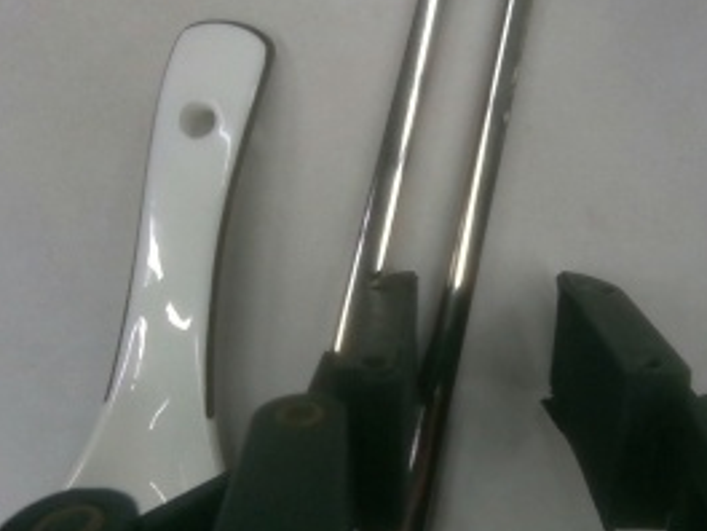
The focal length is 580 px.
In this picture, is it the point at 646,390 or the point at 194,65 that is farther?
the point at 194,65

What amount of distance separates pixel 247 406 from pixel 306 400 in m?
0.05

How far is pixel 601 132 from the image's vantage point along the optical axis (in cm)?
10.5

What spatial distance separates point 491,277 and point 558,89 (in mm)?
37

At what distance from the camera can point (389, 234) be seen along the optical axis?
111 mm

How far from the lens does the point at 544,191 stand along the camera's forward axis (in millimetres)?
107

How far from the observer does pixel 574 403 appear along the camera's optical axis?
79mm

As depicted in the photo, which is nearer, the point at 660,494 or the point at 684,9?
the point at 660,494

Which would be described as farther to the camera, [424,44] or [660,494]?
[424,44]

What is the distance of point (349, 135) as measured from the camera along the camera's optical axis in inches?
4.36

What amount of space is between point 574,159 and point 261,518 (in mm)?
84

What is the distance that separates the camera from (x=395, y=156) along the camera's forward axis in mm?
110

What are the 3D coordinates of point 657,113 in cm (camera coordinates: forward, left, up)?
(10.3, -5.7, 2.9)

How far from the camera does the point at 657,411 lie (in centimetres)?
6.4

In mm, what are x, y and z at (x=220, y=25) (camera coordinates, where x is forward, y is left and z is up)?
(110, 23, 43)

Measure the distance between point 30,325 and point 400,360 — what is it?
0.272 feet

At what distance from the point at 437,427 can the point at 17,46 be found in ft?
0.35

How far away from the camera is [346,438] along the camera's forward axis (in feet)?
0.21

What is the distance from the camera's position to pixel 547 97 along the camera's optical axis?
10.6 centimetres

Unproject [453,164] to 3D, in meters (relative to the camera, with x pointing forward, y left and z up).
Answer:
(0.109, -0.019, 0.019)
